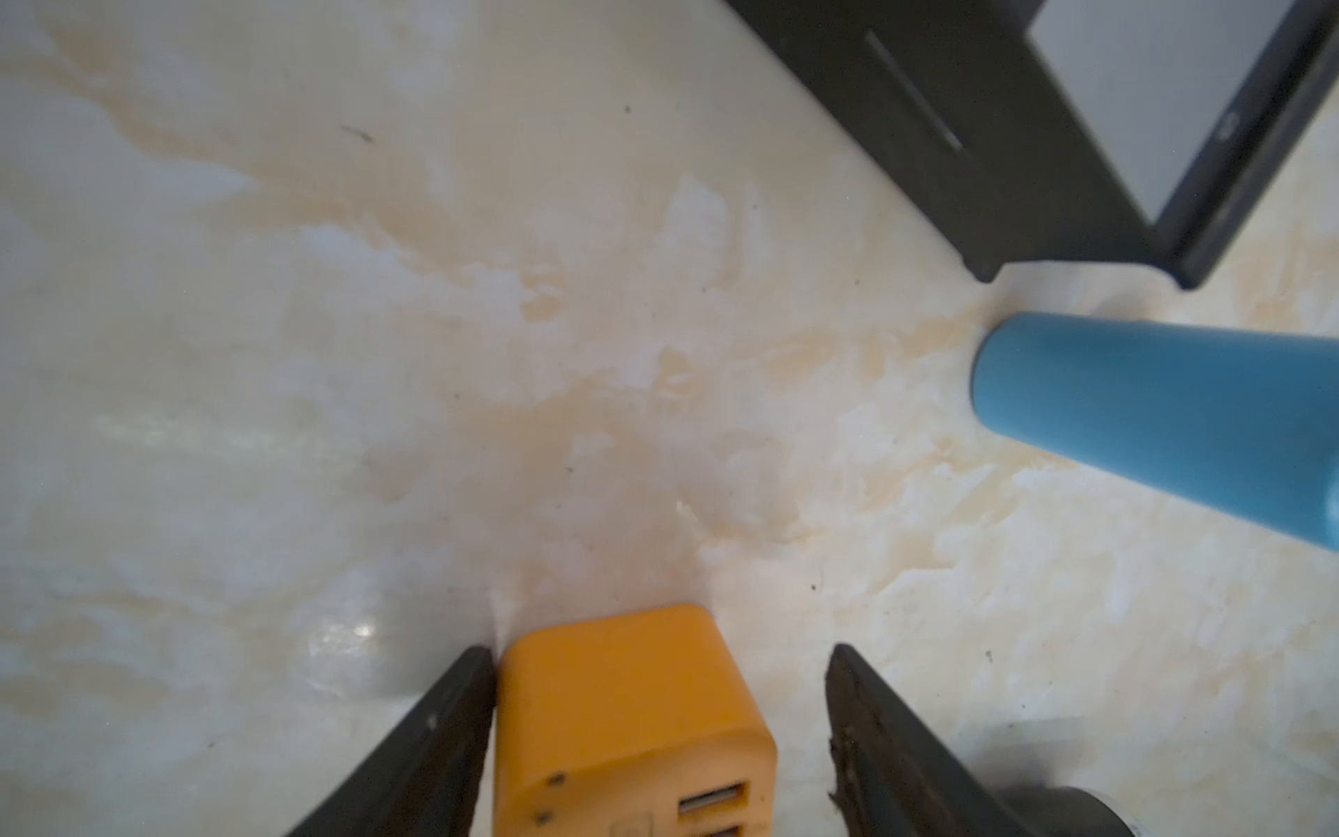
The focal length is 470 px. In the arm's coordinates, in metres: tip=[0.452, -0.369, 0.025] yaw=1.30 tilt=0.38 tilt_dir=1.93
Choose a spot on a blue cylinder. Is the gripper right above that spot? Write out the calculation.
Blue cylinder: at (1197, 411)
Spot straight below the gripper: (663, 673)
Error right in the image ≈ 0.083 m
Error up in the image ≈ 0.052 m
Image right, in the arm's axes = (cos(yaw), sin(yaw)) = (cos(1.30), sin(1.30)) = (0.267, 0.964)
Image up, in the arm's axes = (-sin(yaw), cos(yaw)) = (-0.964, 0.267)
Move = error right × image right + error up × image up = 0.083 × (0.267, 0.964) + 0.052 × (-0.964, 0.267) = (-0.028, 0.094) m
Target = tip + move = (0.452, -0.369) + (-0.028, 0.094) = (0.424, -0.275) m
Length of the move = √((-0.028)² + 0.094²) = 0.098 m
Lined up (within 0.02 m)? 0.098 ≥ 0.02, so no
